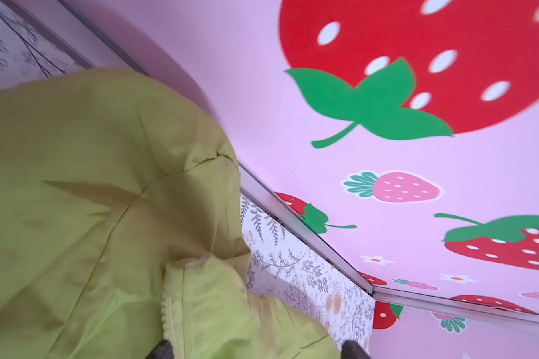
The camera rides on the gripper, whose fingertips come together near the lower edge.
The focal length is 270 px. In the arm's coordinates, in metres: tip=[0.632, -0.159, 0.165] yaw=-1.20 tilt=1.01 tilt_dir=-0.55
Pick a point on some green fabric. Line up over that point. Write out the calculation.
Green fabric: pixel (58, 185)
Spot straight below the gripper: (115, 304)
Error right in the image: about -0.028 m
Error up in the image: about 0.064 m
Image right, in the arm's axes = (cos(yaw), sin(yaw)) = (cos(-1.20), sin(-1.20)) = (0.362, -0.932)
Image up, in the arm's axes = (-sin(yaw), cos(yaw)) = (0.932, 0.362)
Move = error right * image right + error up * image up = -0.028 * (0.362, -0.932) + 0.064 * (0.932, 0.362) = (0.050, 0.049) m
New position = tip + move = (0.632, -0.159) + (0.050, 0.049) = (0.682, -0.110) m
Length of the move = sqrt(0.050^2 + 0.049^2) = 0.070 m
Lined up to begin with (within 0.02 m)? 0.070 >= 0.02, so no
